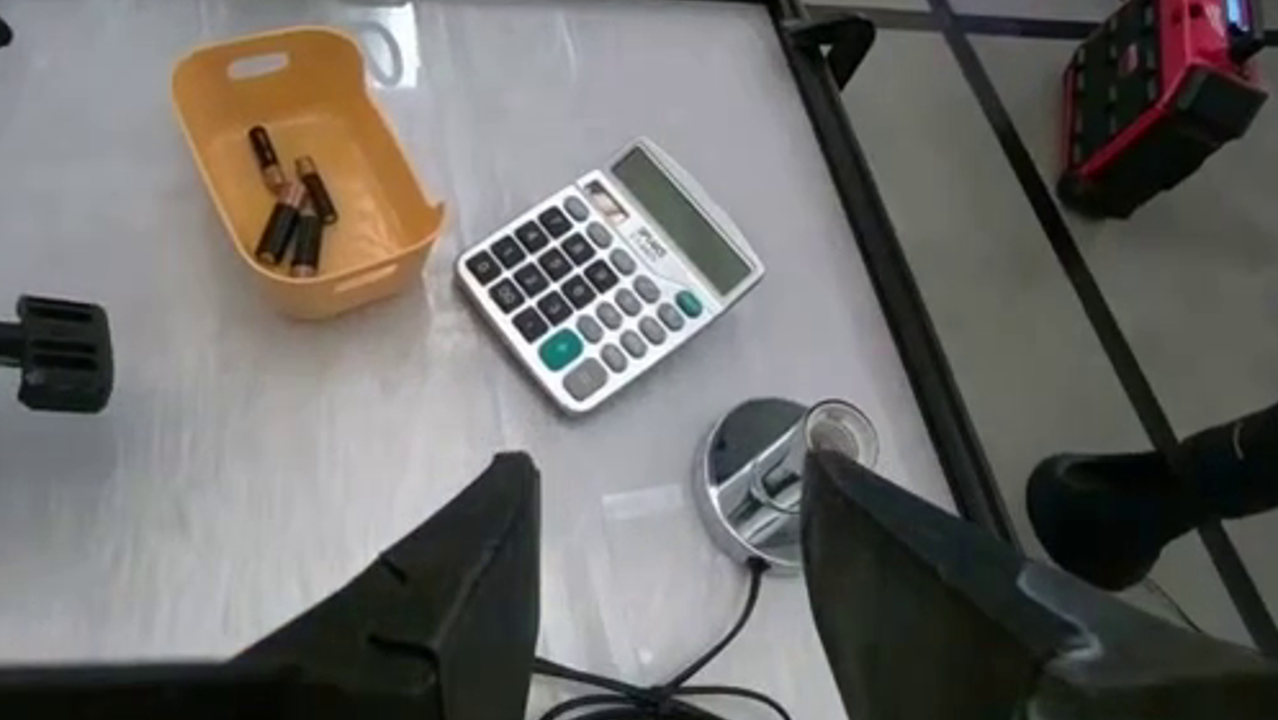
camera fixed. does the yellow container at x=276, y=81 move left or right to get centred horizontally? right
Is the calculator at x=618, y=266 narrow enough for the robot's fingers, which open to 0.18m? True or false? true
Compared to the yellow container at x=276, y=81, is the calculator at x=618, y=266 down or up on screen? down
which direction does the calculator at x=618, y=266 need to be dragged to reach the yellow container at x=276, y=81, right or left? left
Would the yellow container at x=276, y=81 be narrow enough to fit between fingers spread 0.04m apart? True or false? false
